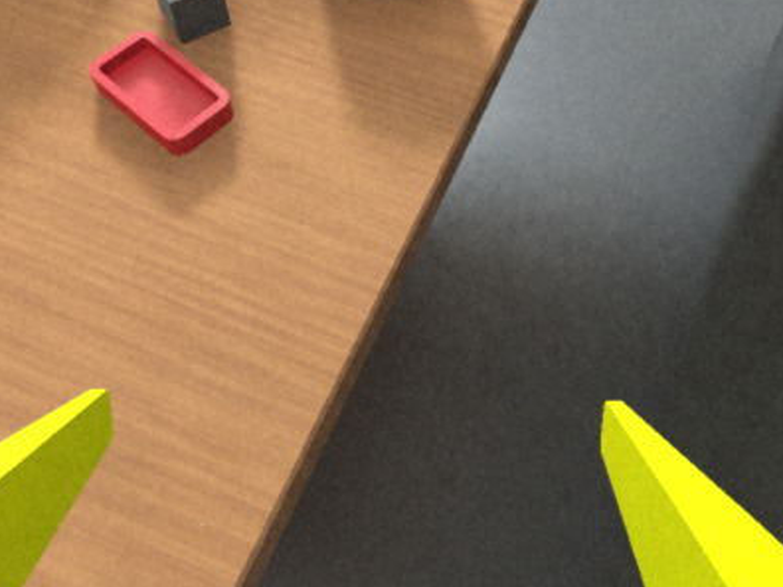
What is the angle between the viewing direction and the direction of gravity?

27°.

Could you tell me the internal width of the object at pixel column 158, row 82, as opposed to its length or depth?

3.0 cm.

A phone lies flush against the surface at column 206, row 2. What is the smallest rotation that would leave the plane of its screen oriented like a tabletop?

90°.

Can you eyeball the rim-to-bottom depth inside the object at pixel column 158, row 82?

0.8 cm.

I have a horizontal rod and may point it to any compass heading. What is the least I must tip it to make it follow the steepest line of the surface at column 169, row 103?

0°.

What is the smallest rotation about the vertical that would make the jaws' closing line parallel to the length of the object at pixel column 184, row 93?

41°.

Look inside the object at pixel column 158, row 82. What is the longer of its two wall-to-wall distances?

6.1 cm.

